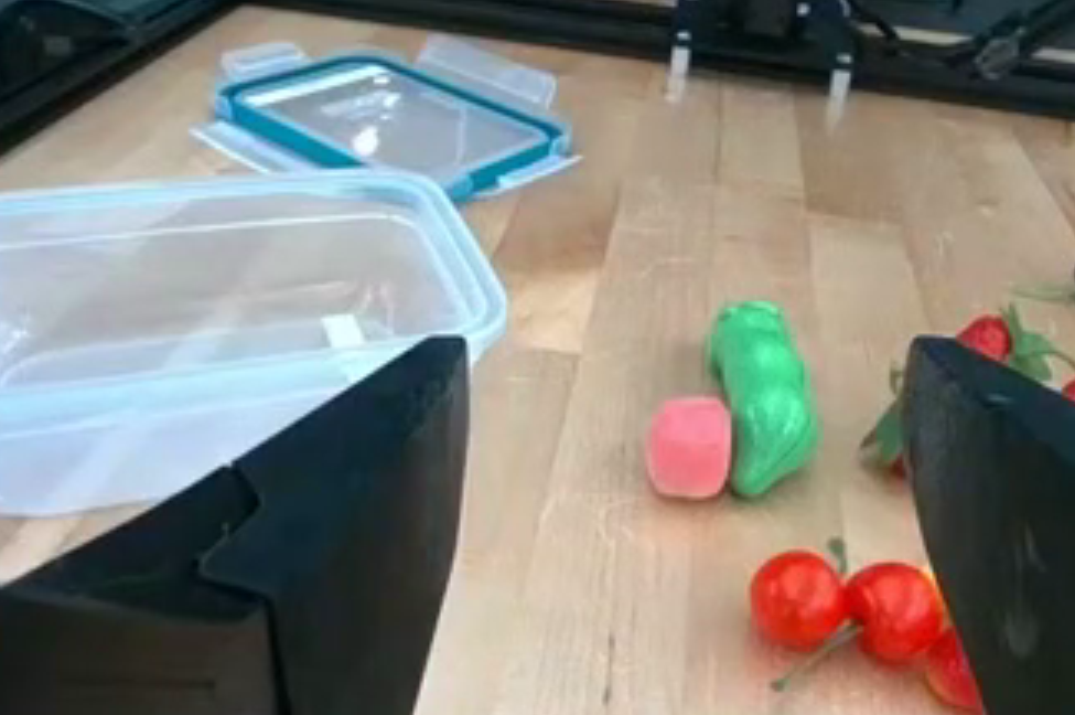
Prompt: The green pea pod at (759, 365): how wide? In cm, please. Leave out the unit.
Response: 2.6

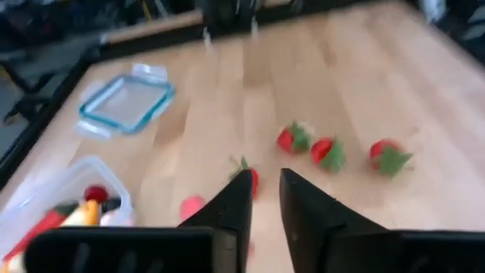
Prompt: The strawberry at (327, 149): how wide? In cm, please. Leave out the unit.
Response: 3.5

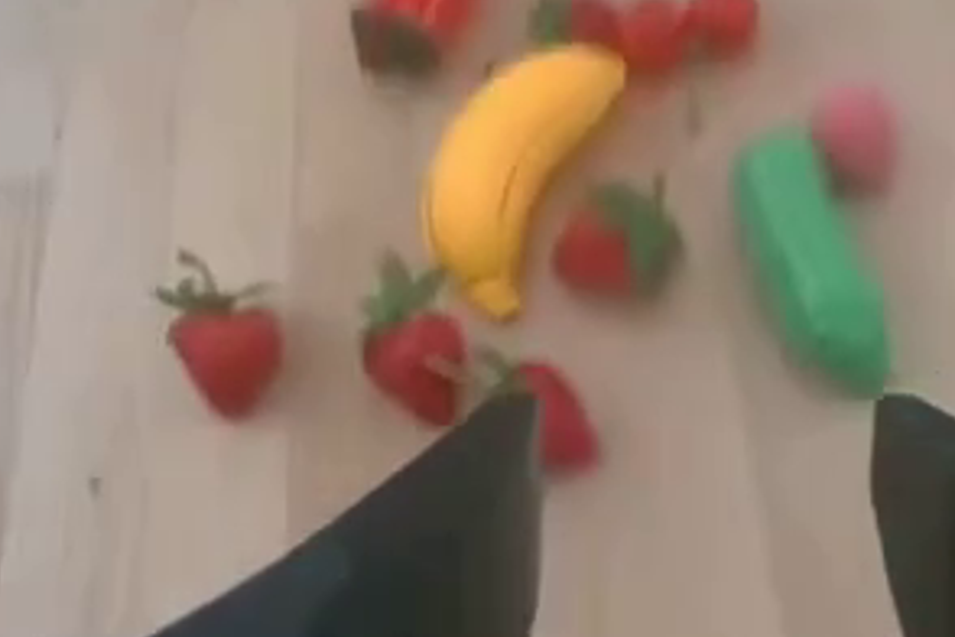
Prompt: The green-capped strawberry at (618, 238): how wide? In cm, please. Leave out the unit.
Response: 3.8

